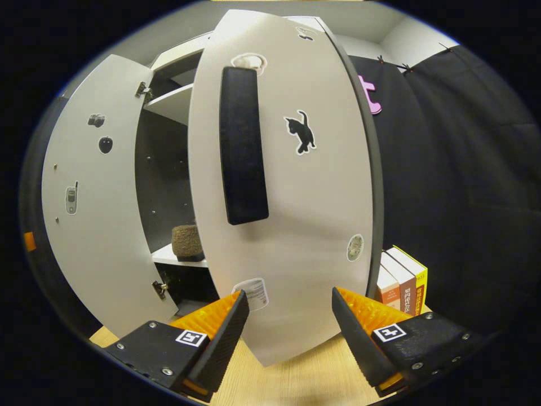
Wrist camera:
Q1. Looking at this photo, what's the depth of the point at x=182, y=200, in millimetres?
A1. Approx. 563 millimetres

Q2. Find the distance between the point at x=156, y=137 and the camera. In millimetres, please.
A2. Approx. 435 millimetres

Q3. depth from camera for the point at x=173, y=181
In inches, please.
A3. Approx. 20.6 inches

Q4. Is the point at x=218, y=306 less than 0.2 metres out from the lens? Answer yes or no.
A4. Yes

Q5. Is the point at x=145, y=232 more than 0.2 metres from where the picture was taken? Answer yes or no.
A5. Yes

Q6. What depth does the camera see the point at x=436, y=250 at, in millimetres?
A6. Approx. 625 millimetres

